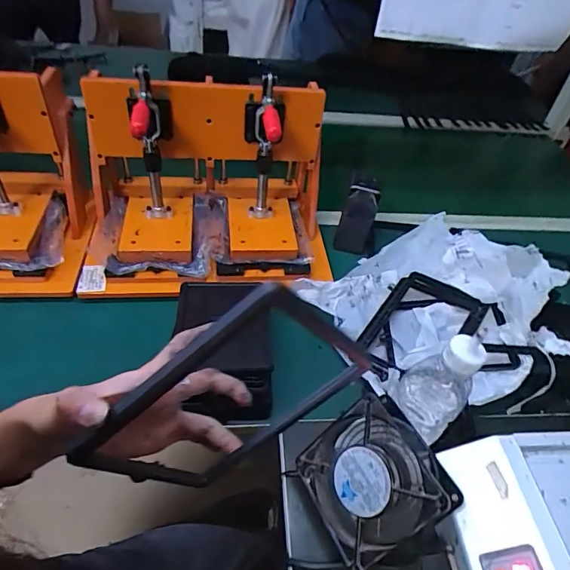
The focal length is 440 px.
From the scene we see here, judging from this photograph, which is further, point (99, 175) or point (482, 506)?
point (99, 175)

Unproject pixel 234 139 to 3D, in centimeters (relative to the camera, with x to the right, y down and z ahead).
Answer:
(-7.7, -22.0, 65.7)

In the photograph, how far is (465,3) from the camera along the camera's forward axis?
606 millimetres

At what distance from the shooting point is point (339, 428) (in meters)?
0.447

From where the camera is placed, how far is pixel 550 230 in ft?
2.929

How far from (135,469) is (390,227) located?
679mm

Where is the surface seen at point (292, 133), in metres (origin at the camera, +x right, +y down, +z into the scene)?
(0.011, -0.228, 0.654)

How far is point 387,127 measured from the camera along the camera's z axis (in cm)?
118.4

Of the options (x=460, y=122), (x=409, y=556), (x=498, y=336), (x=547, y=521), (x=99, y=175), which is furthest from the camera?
(x=460, y=122)

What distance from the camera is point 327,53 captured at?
1536 mm

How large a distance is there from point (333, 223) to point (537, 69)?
1.633 metres

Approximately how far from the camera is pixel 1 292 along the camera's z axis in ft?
1.994

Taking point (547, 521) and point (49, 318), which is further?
point (49, 318)

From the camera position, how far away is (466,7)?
61.1 centimetres

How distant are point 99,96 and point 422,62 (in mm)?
1023

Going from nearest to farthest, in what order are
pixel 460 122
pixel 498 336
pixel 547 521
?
pixel 547 521, pixel 498 336, pixel 460 122

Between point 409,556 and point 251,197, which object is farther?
point 251,197

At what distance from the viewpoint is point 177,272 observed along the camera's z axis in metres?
0.637

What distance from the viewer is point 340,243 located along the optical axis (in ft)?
2.494

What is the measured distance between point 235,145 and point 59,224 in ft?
0.939

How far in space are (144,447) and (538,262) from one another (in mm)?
503

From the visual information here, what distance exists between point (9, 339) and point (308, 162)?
516 mm

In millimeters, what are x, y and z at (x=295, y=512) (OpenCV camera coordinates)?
(11, 239, 457)
